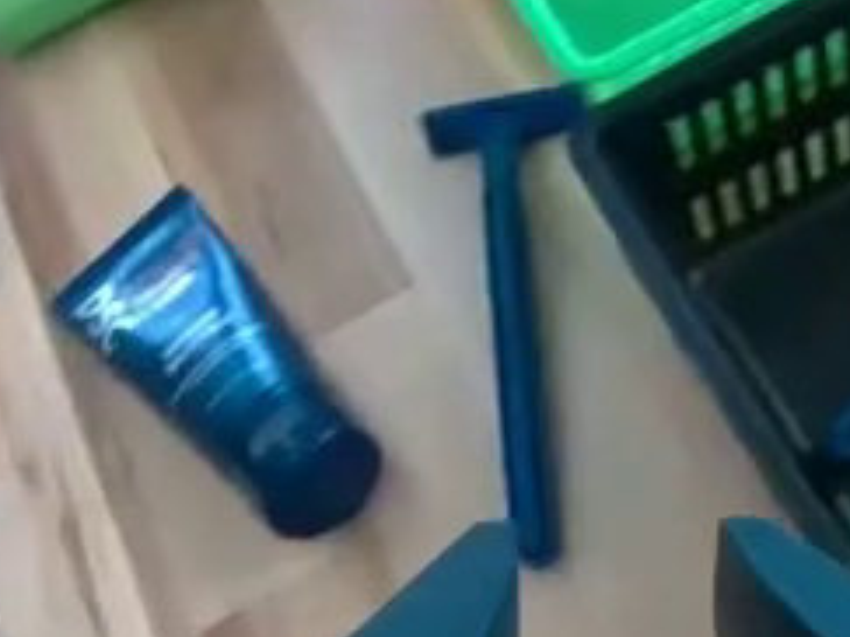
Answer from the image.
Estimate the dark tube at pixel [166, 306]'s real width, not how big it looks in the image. around 3.1 cm
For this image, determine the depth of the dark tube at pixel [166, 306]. around 26.2 cm
